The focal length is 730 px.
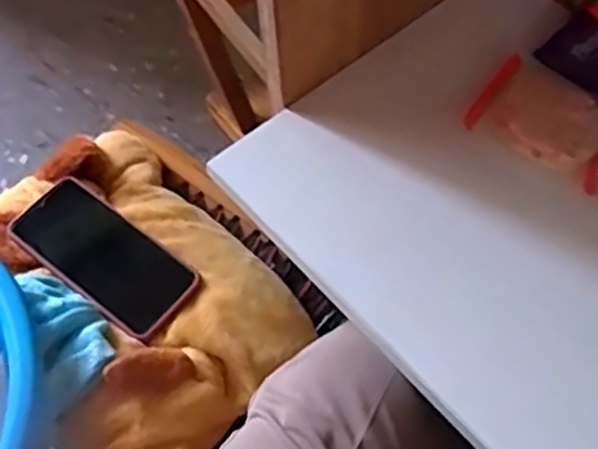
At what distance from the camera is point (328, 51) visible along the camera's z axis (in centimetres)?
60.2

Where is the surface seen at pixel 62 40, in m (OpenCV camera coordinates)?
(-0.413, -0.321, 1.254)

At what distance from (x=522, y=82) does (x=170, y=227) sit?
320 mm

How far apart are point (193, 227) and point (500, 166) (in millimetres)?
261

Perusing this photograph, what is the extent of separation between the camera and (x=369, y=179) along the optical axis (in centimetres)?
59.7

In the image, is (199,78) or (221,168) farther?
(199,78)

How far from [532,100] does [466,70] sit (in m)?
0.061

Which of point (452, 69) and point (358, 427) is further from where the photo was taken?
point (452, 69)

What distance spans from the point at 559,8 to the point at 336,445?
0.452m

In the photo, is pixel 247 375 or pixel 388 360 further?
pixel 247 375

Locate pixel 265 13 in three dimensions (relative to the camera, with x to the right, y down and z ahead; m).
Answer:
(-0.025, -0.153, 0.530)

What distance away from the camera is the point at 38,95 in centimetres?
119.7

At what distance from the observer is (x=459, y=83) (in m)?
0.615

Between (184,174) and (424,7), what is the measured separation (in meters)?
0.269

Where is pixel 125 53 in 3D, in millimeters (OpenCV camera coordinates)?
(-297, -291, 1228)

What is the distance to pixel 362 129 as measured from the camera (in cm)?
59.9

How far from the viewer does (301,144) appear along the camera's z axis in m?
0.592

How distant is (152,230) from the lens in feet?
2.077

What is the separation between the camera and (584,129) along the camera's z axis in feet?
1.885

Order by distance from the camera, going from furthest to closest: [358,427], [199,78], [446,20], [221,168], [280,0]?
[199,78]
[446,20]
[221,168]
[280,0]
[358,427]

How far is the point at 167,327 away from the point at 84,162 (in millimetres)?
184

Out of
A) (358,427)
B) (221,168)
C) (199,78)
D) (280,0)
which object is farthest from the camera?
(199,78)

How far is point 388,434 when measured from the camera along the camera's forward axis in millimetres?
480
